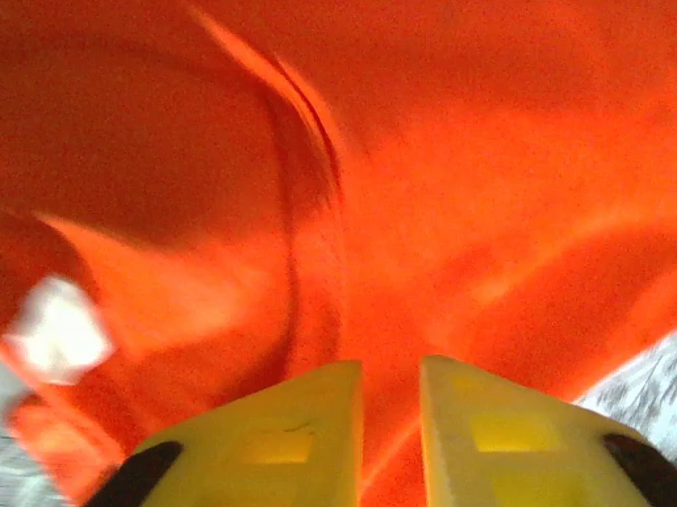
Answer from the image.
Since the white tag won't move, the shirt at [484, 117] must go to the left in the image to meet it.
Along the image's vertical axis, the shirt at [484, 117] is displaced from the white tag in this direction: up.
